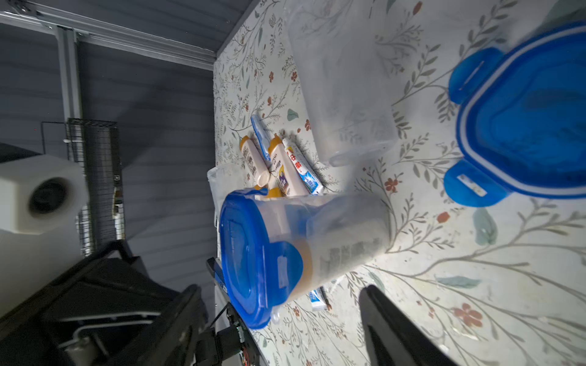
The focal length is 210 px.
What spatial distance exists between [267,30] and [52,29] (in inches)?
22.92

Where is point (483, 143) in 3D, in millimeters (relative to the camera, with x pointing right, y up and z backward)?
(138, 23, -141)

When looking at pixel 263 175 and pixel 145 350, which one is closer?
pixel 145 350

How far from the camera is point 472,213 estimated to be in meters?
0.151

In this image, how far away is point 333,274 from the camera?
0.525 feet

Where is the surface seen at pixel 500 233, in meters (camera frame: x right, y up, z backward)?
(0.148, -0.034, -0.140)

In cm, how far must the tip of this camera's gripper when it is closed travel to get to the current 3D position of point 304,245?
4.8

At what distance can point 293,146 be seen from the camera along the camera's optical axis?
31.5 cm

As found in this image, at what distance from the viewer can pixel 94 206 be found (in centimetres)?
55.8

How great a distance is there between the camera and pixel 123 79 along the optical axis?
622 millimetres

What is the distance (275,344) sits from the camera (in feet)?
1.384

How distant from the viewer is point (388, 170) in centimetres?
20.4

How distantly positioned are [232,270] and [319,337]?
0.759ft

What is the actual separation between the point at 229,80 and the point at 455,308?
0.620m

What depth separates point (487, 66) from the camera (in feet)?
0.458

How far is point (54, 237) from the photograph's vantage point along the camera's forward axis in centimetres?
12.5

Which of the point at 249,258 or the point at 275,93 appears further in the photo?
the point at 275,93

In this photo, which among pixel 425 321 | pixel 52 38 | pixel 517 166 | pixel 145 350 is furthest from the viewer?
pixel 52 38

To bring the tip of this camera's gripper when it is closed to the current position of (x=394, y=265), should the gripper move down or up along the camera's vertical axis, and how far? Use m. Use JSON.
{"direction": "down", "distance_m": 0.029}

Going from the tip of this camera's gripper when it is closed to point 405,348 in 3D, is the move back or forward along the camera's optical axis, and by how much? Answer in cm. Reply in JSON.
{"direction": "back", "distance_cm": 3.1}

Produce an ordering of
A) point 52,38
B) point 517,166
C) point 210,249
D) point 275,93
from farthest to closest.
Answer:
point 210,249 > point 52,38 > point 275,93 > point 517,166

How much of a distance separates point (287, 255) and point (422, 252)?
0.434 feet

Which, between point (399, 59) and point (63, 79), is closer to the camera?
point (399, 59)

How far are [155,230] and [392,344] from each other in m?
0.798

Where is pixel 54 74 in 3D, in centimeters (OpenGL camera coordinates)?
(-60.9, 25.9, -54.2)

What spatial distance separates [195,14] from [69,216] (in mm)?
583

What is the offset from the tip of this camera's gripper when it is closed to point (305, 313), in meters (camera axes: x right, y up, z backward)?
(0.034, -0.152, -0.236)
